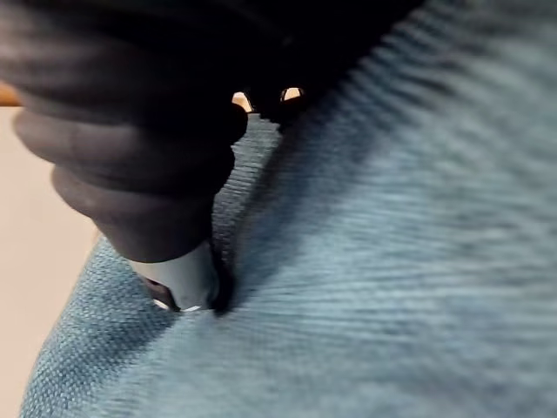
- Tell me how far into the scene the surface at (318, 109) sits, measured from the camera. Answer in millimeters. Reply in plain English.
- The surface at (318, 109) is at a depth of 68 millimetres.
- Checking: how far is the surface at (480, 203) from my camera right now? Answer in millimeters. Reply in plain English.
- The surface at (480, 203) has a depth from the camera of 34 millimetres.
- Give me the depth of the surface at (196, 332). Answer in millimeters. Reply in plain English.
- Seen from the camera, the surface at (196, 332) lies at a depth of 86 millimetres.
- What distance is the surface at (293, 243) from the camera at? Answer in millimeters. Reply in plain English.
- The distance from the camera to the surface at (293, 243) comes out to 69 millimetres.
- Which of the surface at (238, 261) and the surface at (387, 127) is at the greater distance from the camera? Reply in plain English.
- Of the surface at (238, 261) and the surface at (387, 127), the camera is farther from the surface at (238, 261).
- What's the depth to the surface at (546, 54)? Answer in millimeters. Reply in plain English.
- The z-distance from the camera to the surface at (546, 54) is 33 millimetres.
